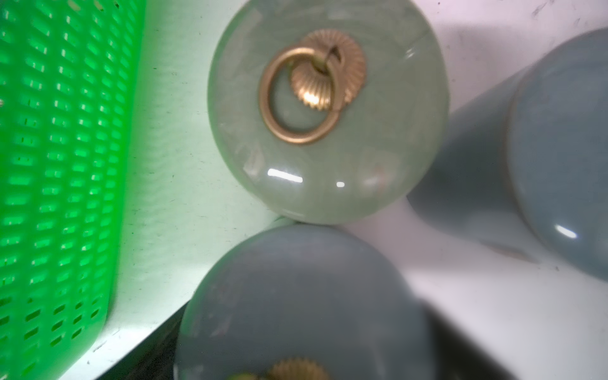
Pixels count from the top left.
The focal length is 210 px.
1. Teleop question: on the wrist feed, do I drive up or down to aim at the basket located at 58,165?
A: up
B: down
A
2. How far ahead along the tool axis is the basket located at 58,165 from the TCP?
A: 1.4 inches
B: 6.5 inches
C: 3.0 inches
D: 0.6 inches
A
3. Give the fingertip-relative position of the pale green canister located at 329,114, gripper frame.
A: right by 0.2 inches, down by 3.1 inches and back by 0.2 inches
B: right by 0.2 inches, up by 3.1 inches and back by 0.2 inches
B
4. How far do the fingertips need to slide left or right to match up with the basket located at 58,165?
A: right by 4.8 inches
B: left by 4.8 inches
B
